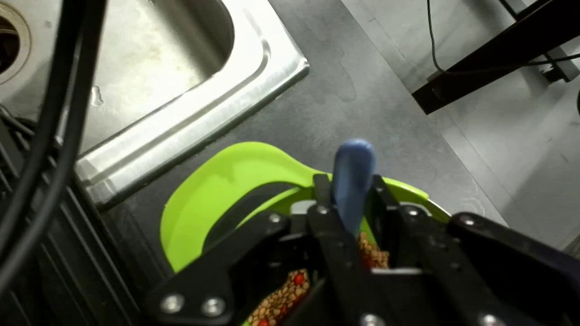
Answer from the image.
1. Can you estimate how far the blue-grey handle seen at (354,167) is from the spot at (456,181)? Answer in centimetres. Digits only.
18.0
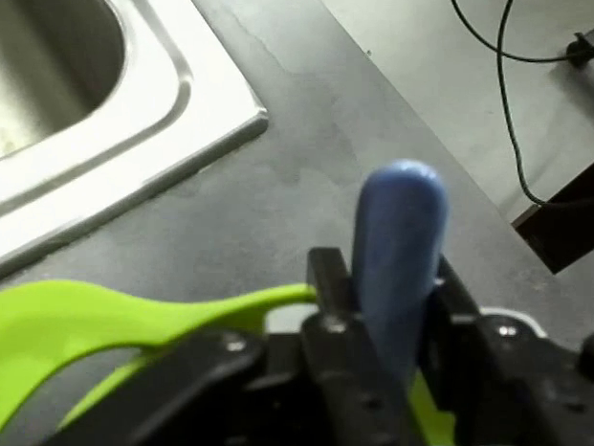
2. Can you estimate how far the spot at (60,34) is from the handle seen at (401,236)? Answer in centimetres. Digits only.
31.8
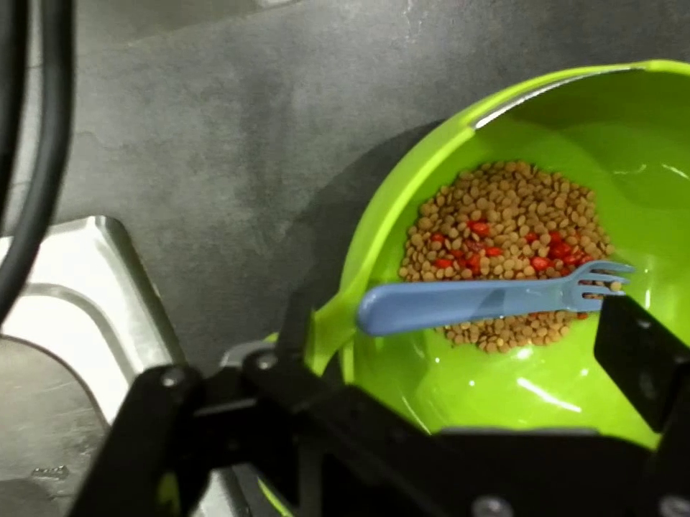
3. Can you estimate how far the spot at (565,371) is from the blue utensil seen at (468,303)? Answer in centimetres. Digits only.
11.0
